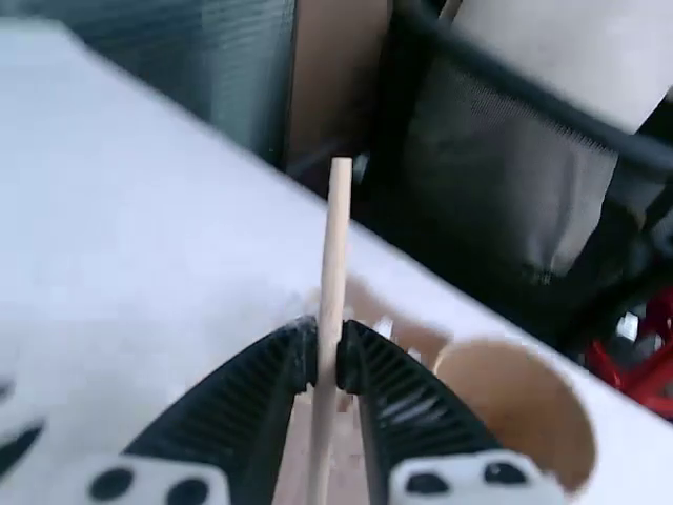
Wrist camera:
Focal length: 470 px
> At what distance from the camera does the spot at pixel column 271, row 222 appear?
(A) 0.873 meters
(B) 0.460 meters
(B) 0.460 meters
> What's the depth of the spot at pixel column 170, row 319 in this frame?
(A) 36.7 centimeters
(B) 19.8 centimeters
(A) 36.7 centimeters
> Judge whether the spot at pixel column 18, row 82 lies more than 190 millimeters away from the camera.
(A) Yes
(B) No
(A) Yes
